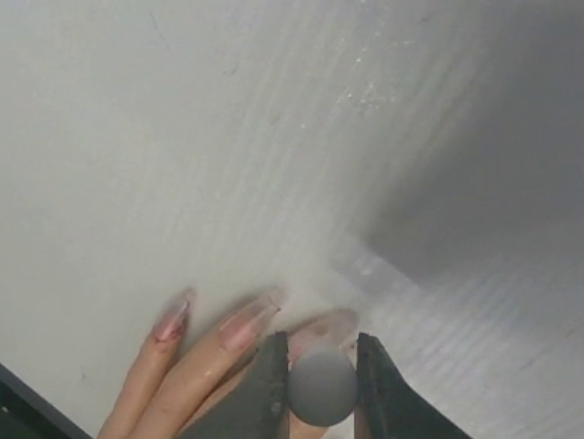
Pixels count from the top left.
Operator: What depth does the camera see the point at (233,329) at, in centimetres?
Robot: 18.4
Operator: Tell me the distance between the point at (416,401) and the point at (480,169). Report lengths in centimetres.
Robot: 5.8
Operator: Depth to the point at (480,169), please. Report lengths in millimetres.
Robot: 131
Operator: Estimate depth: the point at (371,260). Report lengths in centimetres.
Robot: 15.7
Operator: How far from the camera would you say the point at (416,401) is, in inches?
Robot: 3.8
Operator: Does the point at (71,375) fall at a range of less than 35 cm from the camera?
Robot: yes
